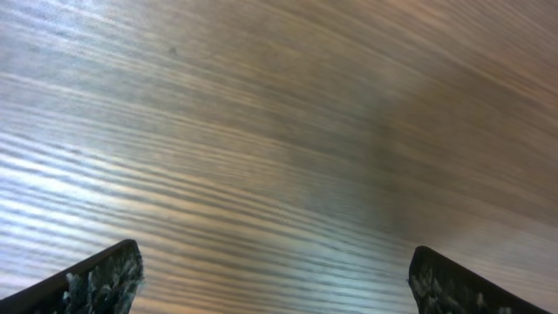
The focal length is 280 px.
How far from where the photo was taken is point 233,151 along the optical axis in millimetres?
161

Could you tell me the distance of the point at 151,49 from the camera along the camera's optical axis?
13.5 cm

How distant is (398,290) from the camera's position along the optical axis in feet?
0.75

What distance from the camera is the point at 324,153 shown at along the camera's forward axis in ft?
0.57

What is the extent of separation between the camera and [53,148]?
0.459ft

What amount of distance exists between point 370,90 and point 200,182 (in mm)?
112

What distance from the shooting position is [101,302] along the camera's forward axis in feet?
0.25

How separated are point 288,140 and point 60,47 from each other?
118mm

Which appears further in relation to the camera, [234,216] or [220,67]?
[234,216]

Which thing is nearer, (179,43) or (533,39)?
(179,43)

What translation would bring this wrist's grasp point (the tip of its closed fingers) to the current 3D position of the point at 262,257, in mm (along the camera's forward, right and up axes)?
(93, -10, -33)

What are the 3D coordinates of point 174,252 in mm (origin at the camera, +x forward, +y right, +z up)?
(173, -65, -58)

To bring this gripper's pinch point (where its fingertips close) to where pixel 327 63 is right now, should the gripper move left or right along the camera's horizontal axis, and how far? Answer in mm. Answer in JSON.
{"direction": "right", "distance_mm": 27}

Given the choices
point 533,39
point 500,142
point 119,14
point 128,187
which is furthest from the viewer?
point 500,142

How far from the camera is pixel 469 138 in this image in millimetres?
194

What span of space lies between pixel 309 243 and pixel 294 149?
0.227 feet

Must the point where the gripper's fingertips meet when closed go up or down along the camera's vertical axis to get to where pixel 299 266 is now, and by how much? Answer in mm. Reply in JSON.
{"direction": "down", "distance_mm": 42}

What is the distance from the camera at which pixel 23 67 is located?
127 millimetres

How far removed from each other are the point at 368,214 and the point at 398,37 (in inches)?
4.45

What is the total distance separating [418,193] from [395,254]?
0.169 ft

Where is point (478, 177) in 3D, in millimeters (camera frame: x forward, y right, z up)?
(207, 147, -14)

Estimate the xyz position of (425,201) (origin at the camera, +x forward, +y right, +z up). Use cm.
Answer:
(20.3, 10.5, -3.1)

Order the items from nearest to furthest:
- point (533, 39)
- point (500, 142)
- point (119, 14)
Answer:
point (119, 14), point (533, 39), point (500, 142)

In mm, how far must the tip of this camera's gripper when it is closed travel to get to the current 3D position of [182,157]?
87

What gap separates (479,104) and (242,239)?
0.588 ft

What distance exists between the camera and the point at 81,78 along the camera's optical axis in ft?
0.44

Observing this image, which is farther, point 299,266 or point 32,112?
point 299,266
